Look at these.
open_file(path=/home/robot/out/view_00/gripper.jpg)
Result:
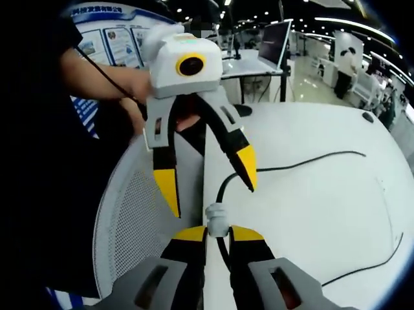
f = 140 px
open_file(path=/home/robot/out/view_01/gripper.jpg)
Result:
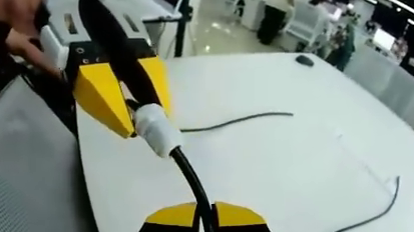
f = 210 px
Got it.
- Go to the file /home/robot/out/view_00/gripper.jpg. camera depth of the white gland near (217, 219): 11 centimetres
